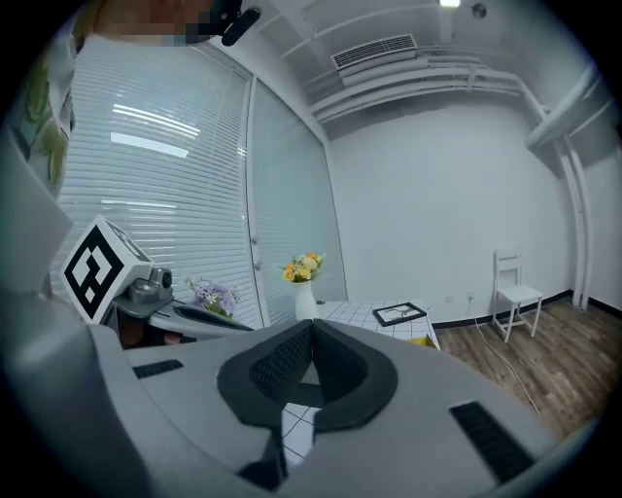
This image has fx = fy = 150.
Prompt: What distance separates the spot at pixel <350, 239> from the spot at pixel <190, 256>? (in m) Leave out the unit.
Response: 1.42

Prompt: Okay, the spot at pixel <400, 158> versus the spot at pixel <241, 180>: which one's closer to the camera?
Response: spot at pixel <241, 180>

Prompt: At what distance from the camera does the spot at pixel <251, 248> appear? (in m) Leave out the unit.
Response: 0.58

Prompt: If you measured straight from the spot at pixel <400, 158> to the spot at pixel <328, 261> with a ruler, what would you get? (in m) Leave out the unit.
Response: 1.46

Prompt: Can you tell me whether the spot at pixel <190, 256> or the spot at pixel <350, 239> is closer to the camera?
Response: spot at pixel <190, 256>

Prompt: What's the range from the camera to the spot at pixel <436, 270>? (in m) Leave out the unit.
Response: 1.28

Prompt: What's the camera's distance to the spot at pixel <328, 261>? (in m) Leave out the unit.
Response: 1.26

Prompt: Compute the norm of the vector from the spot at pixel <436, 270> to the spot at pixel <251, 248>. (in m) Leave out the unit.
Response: 1.73

